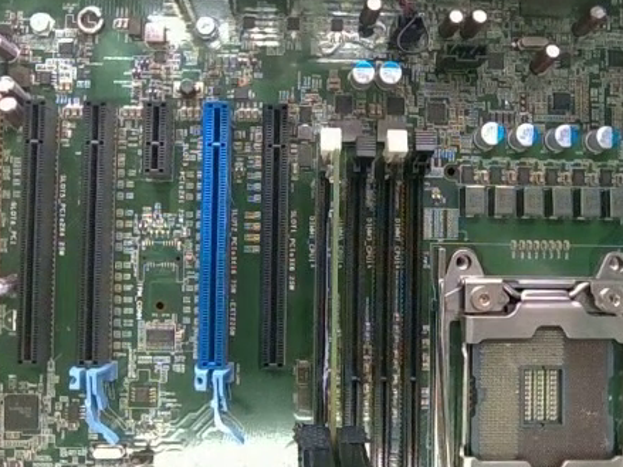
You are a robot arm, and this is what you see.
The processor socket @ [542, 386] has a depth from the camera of 0.197 metres.
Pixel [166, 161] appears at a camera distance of 0.193 metres.
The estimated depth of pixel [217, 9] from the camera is 0.200 metres.
